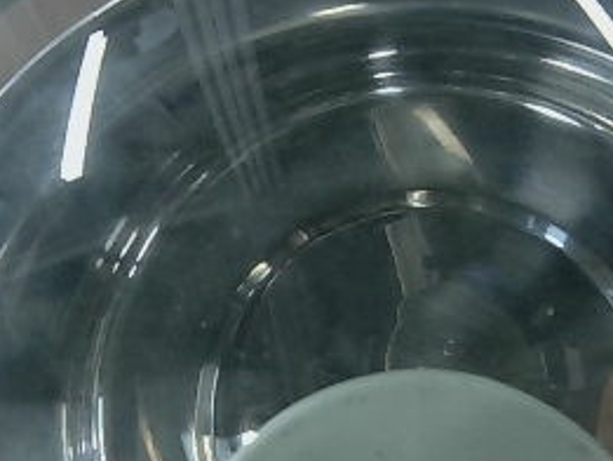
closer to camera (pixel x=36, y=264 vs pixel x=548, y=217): pixel x=36, y=264
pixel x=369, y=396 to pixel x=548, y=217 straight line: 14.9 centimeters
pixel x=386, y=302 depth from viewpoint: 30.8 centimeters
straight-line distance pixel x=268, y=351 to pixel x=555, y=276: 8.4 centimeters
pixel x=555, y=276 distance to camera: 30.0 centimeters
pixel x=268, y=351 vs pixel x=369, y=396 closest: pixel x=369, y=396
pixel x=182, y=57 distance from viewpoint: 23.9 centimeters
